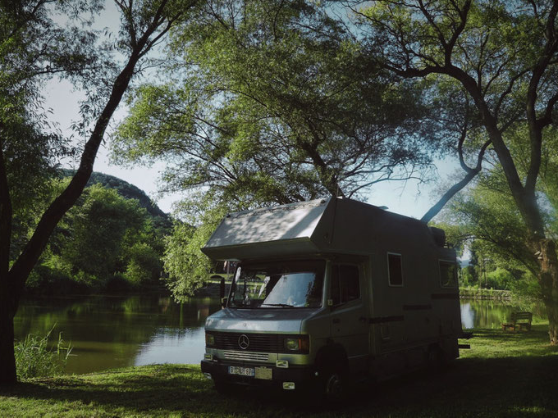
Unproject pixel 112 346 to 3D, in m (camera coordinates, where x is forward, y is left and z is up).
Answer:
(20.27, 7.58, -6.27)

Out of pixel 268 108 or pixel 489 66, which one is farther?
pixel 489 66

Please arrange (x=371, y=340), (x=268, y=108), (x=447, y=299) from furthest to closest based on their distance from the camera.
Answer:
(x=268, y=108) → (x=447, y=299) → (x=371, y=340)

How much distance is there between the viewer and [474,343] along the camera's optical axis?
16364 mm

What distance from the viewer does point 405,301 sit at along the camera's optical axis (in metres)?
9.16

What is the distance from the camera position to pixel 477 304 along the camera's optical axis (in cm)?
5436

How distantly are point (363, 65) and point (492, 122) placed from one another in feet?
16.5

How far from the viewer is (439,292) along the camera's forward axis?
10.7m

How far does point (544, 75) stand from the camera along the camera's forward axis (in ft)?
59.7

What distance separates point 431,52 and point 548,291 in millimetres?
10298

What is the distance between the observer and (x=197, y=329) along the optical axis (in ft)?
89.0

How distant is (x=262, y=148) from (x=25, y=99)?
8.11 meters

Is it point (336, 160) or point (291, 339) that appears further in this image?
point (336, 160)

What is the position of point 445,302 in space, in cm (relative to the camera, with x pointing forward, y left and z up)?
(1099, -411, -231)

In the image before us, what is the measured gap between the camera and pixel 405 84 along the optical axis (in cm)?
1754

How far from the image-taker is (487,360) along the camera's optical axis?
12.2m

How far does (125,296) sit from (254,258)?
5270 centimetres

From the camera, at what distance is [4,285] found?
9.10 meters

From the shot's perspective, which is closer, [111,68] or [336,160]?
[111,68]

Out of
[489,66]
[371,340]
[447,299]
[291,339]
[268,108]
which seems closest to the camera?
[291,339]

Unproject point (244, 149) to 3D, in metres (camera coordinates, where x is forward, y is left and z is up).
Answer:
(15.99, 1.22, 2.14)

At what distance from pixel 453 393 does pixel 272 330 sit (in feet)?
12.4

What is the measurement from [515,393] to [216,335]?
5.38 metres
